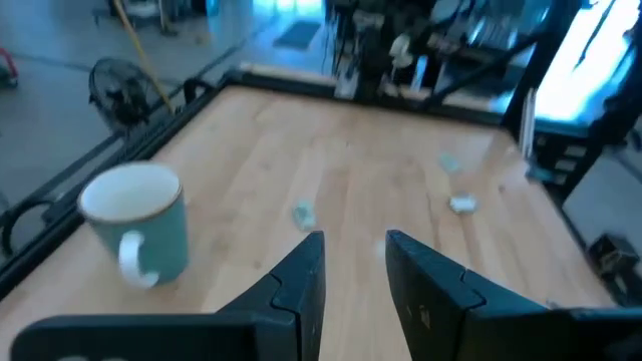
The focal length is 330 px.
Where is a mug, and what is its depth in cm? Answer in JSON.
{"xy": [130, 201], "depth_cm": 31.6}
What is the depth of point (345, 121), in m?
0.75
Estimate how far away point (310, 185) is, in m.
0.56
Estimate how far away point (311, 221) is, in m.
0.49
